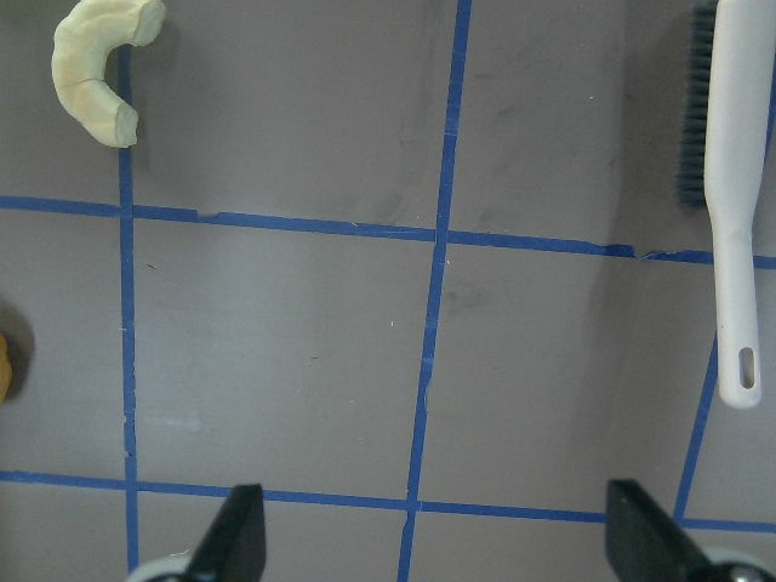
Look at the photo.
- distance from fingertips to the pale crescent slice @ column 101, row 67: 15.0 inches
- side shift to align with the white brush @ column 734, row 182: right by 8.6 inches
- the white brush @ column 734, row 182 ahead of fingertips along the tool axis: 9.2 inches
